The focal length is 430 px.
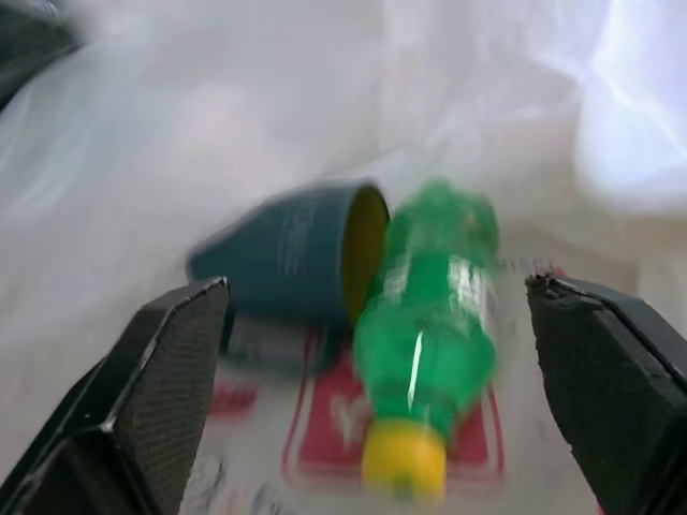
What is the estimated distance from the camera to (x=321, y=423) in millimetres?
184

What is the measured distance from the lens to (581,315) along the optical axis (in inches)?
3.04

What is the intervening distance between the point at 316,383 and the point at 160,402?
0.14m

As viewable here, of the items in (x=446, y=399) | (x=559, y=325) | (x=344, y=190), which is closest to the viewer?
(x=559, y=325)

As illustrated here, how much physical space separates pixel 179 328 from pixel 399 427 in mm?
83

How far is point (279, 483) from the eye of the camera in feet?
0.56

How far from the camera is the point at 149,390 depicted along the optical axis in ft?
0.21

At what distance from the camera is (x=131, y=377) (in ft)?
0.20

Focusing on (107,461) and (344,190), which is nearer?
(107,461)

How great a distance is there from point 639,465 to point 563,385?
22 millimetres

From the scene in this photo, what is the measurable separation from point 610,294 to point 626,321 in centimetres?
1.0

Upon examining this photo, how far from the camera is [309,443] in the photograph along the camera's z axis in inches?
7.06

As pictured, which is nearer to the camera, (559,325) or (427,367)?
(559,325)

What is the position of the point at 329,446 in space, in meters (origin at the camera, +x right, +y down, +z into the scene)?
(-0.004, 0.079, 0.176)

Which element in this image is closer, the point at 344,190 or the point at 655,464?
the point at 655,464

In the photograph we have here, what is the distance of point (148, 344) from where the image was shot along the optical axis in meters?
0.07

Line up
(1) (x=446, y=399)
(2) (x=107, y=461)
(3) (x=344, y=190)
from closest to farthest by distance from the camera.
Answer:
(2) (x=107, y=461) → (1) (x=446, y=399) → (3) (x=344, y=190)

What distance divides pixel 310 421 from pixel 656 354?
148 millimetres

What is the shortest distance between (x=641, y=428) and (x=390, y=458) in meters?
0.08

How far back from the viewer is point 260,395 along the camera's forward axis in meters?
0.20

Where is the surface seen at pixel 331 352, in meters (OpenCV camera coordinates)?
(-0.003, 0.043, 0.191)

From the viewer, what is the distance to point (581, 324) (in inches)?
3.02

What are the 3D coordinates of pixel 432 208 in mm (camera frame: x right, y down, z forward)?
(42, -22, 191)
